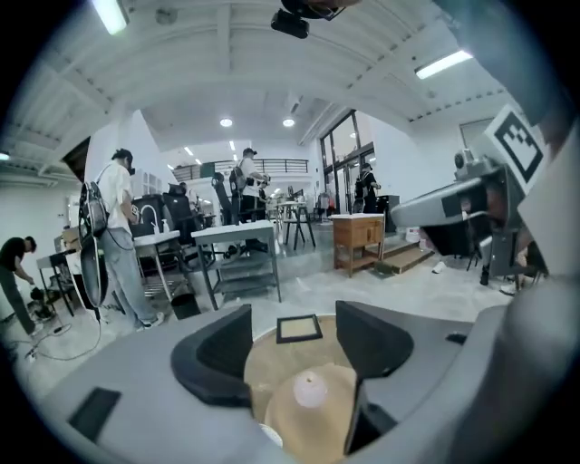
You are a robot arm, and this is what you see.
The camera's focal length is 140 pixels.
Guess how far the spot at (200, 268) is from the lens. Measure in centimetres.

147.1 centimetres.

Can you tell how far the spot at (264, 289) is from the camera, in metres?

1.502 metres.

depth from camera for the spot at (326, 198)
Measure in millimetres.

5821 millimetres.

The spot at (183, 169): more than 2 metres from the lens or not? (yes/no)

Yes.

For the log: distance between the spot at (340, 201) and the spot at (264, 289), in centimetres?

505.2 centimetres.

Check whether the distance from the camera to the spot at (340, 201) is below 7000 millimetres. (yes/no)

Yes.

